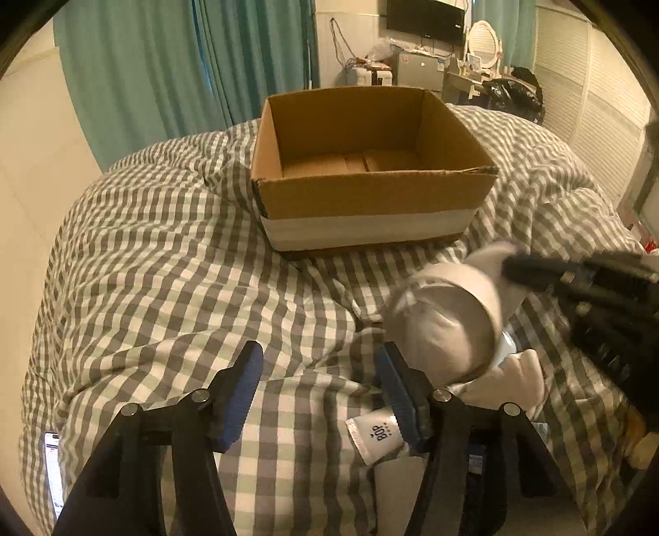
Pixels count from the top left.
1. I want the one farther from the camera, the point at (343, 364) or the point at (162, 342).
The point at (343, 364).
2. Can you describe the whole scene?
The view is of a bedroom with a bed under a rumpled checkered cover, and an open, empty cardboard box on top of it. Two black gripper fingers are at the bottom, another black mechanism is at the right, and pale items including a white tube lie between them. Teal curtains, a dark screen and an oval mirror are in the background.
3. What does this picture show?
A black gripper reaches over a bed with a checkered cover, where an open cardboard box sits behind a white cap-like item and a few other small things.
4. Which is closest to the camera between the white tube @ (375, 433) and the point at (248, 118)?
The white tube @ (375, 433).
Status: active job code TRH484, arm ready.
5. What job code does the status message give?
The job code is TRH484.
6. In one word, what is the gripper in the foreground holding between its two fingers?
Nothing
